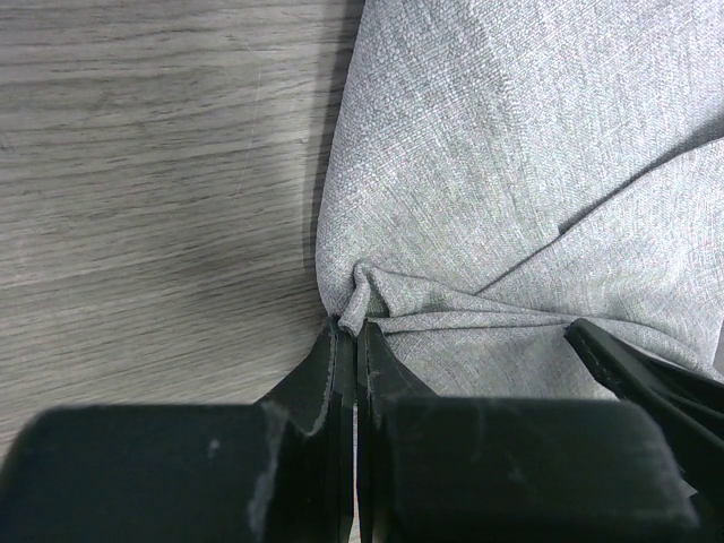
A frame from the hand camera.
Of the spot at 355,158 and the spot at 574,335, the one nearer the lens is the spot at 355,158.
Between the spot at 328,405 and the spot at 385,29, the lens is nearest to the spot at 328,405.
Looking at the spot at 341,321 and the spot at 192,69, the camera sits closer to the spot at 192,69.
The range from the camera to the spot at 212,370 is six inches.
